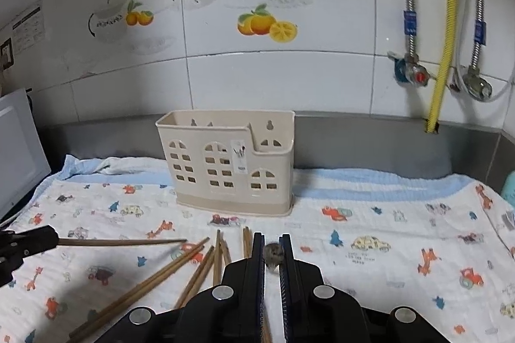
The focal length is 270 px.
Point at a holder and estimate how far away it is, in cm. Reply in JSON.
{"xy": [225, 166], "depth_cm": 36.2}
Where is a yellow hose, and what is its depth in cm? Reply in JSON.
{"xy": [451, 12], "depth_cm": 28.6}
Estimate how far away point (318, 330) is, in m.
0.069
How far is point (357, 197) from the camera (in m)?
0.424
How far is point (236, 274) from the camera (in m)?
0.092
